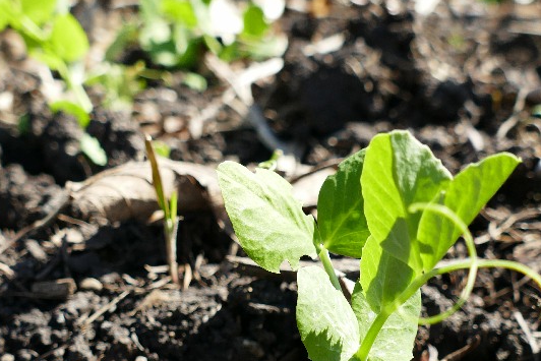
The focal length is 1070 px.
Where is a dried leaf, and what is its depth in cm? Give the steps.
Position in the image: (140, 192)
Endpoints: (70, 198), (216, 184)
Span in the image = sqrt((216 - 70)^2 + (198 - 184)^2) = 147 px
Actual span ≈ 4.0 cm
Distance from the camera = focal length * actual span / span in the image = 1070 * 4.0 / 147 = 29.1 cm
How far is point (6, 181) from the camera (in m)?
0.331
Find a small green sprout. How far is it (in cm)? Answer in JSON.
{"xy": [379, 334], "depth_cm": 22.3}
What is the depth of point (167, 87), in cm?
38.7
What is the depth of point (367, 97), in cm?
34.5
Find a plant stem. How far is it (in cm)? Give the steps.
Position in the image: (166, 213)
Endpoints: (151, 138), (179, 286)
Span in the image = sqrt((179 - 151)^2 + (286 - 138)^2) = 151 px
Actual span ≈ 3.8 cm
Distance from the camera = focal length * actual span / span in the image = 1070 * 3.8 / 151 = 26.9 cm
